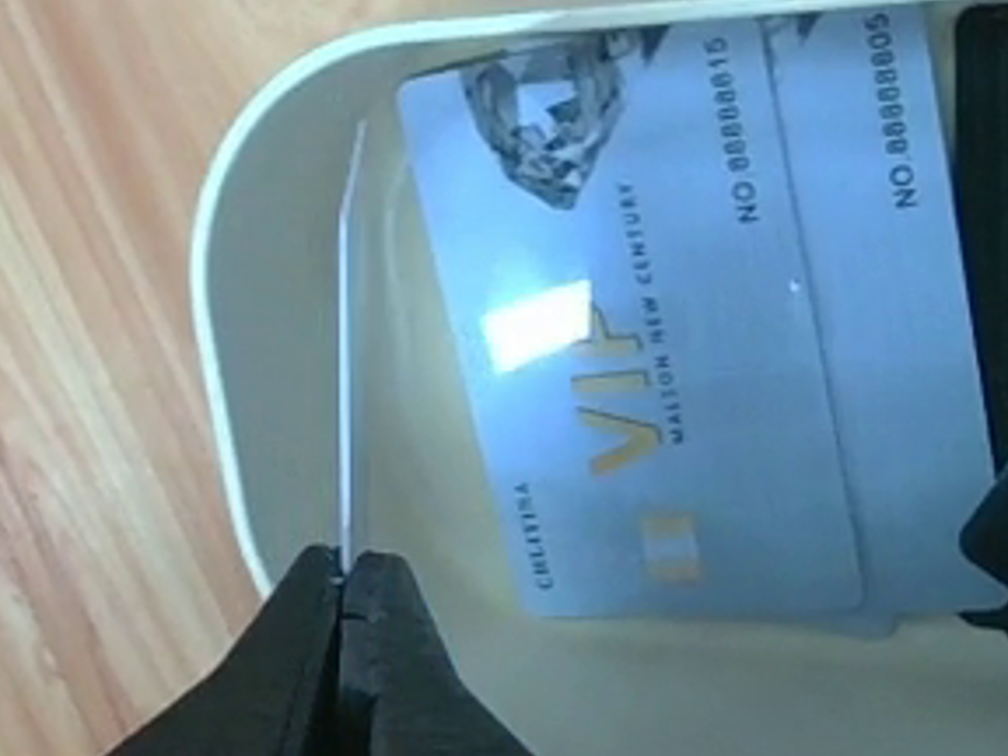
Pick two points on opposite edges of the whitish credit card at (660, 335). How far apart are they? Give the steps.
True size ≈ 5.3 cm
Endpoints: (464, 375), (811, 306)
Size in pixels = √((811 − 464)² + (375 − 306)²) = 354 px
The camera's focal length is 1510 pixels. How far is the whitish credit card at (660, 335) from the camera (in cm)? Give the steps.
Depth = focal length × true size / size in pixels = 1510 × 5.3 / 354 = 22.6 cm
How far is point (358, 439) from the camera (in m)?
0.230
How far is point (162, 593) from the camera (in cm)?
28.6
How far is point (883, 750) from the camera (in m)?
0.196
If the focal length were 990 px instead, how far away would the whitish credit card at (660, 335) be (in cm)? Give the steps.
Depth = focal length × true size / size in pixels = 990 × 5.3 / 354 = 14.8 cm
